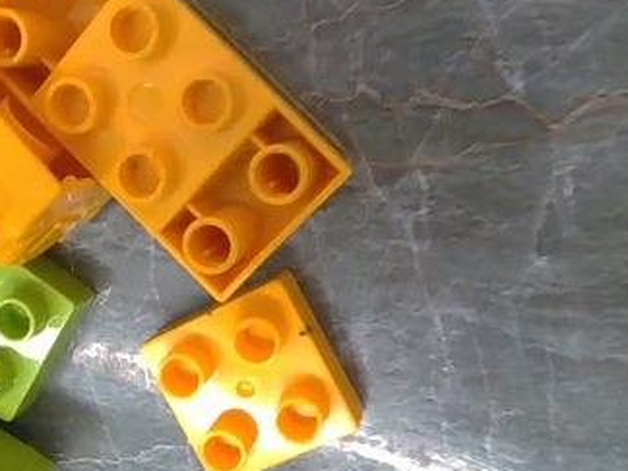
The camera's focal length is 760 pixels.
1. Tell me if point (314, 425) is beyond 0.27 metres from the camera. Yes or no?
no
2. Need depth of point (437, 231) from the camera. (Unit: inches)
around 5 inches
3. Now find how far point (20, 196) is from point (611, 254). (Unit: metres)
around 0.10 metres
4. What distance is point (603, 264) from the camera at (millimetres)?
around 134 millimetres
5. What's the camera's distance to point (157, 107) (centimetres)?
around 12 centimetres
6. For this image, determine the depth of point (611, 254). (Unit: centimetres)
around 13 centimetres
